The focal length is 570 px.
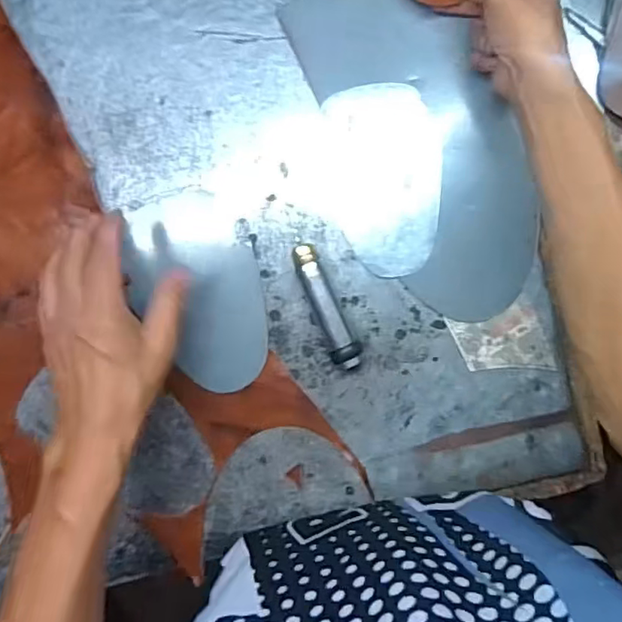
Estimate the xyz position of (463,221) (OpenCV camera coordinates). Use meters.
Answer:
(0.136, -0.079, 0.479)

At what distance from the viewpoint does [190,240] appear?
485 mm

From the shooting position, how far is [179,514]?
502mm

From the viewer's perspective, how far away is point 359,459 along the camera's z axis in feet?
1.606

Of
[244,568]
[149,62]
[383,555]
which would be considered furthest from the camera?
[149,62]

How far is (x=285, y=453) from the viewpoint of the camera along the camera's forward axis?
0.495 metres

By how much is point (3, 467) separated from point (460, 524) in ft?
1.205

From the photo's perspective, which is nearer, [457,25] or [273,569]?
[273,569]

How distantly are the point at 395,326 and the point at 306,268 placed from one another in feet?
0.304

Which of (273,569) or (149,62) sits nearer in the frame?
(273,569)

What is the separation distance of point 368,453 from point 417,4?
1.252 feet

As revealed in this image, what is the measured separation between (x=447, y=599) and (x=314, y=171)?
326 mm

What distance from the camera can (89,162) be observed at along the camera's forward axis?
477 millimetres

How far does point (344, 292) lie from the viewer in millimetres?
483

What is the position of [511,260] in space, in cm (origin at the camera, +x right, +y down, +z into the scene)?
(17.9, -4.5, 47.8)

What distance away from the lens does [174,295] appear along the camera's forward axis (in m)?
0.424

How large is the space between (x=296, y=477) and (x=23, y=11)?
1.433ft

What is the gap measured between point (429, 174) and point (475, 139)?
0.051 m

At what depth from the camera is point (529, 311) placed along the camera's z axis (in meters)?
0.469

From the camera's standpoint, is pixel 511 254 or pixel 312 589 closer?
pixel 312 589

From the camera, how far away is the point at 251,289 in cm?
48.5

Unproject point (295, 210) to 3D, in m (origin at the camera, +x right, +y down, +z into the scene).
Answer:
(-0.010, -0.087, 0.479)

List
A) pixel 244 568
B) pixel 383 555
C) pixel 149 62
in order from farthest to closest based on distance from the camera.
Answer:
pixel 149 62 > pixel 244 568 > pixel 383 555
